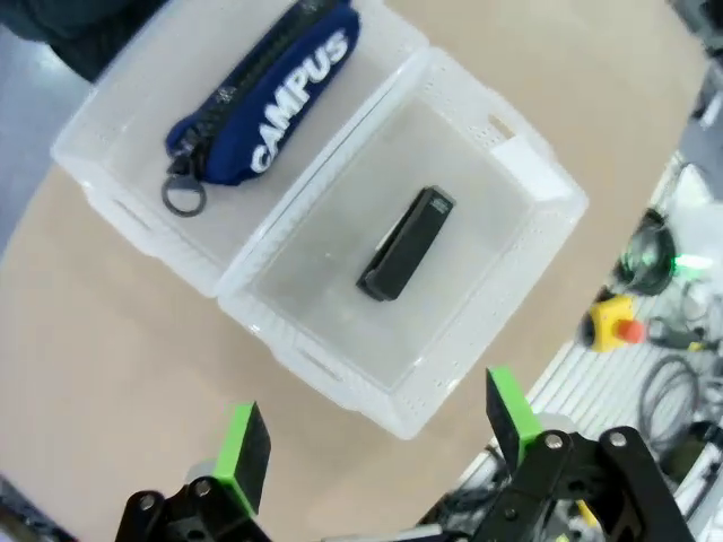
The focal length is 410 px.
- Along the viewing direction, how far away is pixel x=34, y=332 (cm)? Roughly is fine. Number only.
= 35
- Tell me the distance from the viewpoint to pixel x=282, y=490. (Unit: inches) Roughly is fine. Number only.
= 16
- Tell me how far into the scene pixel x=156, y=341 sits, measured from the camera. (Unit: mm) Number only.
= 379
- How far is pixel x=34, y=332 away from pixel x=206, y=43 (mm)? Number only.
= 368
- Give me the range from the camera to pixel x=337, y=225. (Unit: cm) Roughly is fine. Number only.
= 40
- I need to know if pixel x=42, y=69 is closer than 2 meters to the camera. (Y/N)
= Y
